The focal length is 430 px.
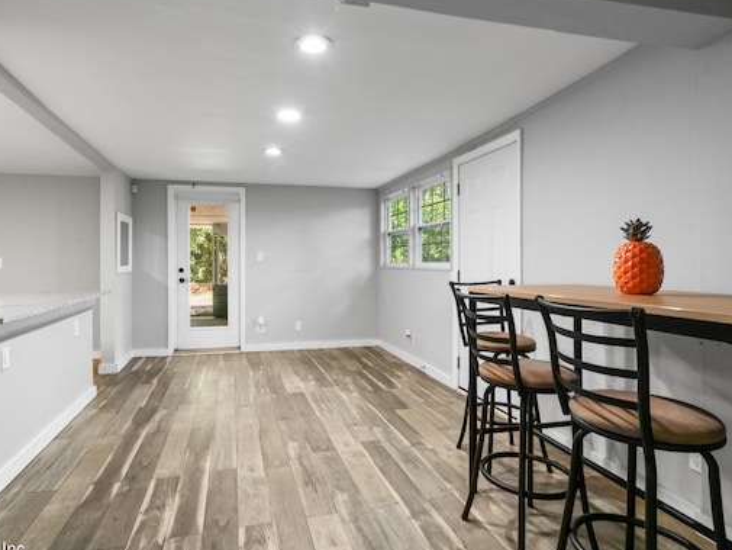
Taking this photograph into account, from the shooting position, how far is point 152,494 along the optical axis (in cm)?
209

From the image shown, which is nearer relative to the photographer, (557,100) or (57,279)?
(557,100)

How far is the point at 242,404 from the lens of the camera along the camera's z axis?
349 cm

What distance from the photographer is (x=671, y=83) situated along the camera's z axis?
213 centimetres

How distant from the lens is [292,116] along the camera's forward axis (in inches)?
120

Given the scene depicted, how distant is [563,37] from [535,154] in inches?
38.7

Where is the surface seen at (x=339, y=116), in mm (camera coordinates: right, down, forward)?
(-199, -1142, 3083)

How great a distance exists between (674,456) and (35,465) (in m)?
3.34

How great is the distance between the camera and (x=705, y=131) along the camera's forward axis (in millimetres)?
1992

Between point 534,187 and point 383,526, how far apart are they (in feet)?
7.43

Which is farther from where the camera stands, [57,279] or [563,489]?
[57,279]

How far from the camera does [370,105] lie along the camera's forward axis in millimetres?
2879

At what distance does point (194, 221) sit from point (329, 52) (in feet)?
12.8

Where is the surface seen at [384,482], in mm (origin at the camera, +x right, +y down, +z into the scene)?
(88, 1082, 2294)

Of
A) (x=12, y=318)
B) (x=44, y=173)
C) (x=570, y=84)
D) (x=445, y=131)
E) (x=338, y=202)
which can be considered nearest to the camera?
(x=12, y=318)

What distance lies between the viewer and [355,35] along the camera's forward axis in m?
1.97

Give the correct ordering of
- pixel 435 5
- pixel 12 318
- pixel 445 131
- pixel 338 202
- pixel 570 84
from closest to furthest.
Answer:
1. pixel 435 5
2. pixel 12 318
3. pixel 570 84
4. pixel 445 131
5. pixel 338 202

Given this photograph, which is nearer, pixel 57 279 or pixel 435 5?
pixel 435 5

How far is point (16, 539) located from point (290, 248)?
4303mm

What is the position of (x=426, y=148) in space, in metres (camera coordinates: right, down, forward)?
(0.54, -1.16, 4.00)

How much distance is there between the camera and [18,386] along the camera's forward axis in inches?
89.7

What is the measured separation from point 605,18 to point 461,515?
6.99 ft

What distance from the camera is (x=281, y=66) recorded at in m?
2.24
